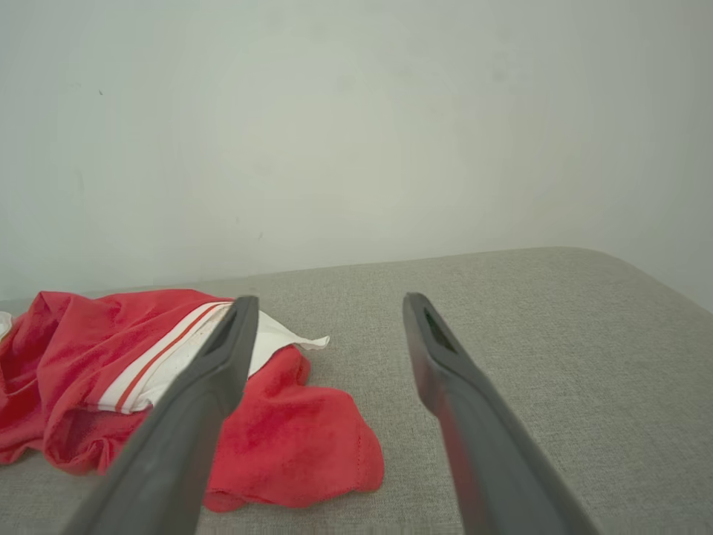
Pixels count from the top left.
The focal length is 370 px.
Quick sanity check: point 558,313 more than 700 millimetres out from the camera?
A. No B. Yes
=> A.
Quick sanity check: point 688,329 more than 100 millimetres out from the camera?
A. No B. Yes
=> B.
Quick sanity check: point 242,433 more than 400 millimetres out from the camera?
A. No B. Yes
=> A.
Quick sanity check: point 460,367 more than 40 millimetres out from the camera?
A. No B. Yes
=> B.
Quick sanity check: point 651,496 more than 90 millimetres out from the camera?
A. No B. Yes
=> B.
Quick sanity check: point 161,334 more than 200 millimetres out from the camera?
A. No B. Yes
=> B.
